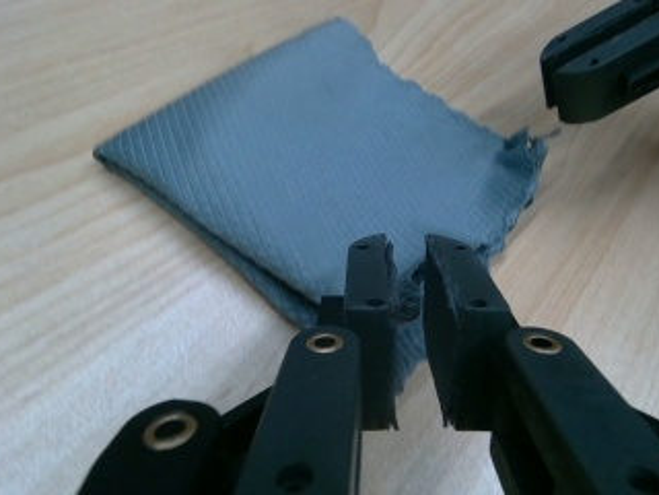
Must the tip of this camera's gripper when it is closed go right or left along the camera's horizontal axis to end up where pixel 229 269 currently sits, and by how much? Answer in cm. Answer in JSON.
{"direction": "left", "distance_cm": 4.8}

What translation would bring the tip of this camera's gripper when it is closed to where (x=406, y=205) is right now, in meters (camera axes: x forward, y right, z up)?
(0.048, 0.010, 0.023)

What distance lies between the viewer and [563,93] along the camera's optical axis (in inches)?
5.81

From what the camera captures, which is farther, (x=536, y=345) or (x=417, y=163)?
(x=417, y=163)

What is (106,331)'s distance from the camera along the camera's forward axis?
0.399 ft

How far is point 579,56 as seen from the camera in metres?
0.144

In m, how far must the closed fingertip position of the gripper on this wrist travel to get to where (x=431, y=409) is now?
0.037

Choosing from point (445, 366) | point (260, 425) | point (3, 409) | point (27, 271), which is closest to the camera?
point (260, 425)

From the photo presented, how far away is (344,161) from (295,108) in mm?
30

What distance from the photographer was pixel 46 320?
0.121 m

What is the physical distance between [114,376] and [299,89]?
122 mm

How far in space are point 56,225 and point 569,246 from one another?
6.84 inches

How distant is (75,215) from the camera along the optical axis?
0.463 feet

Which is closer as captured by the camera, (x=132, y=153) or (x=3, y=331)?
(x=3, y=331)

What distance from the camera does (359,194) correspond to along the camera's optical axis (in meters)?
0.160

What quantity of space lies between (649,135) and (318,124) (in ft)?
0.569

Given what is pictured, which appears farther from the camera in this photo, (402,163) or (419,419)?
(402,163)

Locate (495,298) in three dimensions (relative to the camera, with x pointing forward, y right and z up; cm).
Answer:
(7.6, 2.9, -0.9)

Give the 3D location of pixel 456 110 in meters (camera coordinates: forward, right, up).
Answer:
(0.195, 0.056, 0.061)

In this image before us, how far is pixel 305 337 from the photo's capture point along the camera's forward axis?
0.230 feet

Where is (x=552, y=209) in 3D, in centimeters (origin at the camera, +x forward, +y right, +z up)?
(17.3, 9.0, 1.5)

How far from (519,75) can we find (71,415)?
0.240 m

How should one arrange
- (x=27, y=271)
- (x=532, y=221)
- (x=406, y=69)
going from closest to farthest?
(x=27, y=271) → (x=532, y=221) → (x=406, y=69)

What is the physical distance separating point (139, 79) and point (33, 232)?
3.06 inches

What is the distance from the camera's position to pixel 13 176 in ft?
0.480

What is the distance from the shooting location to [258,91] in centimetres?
17.2

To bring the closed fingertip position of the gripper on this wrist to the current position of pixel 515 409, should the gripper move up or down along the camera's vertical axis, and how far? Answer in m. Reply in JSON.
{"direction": "down", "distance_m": 0.017}
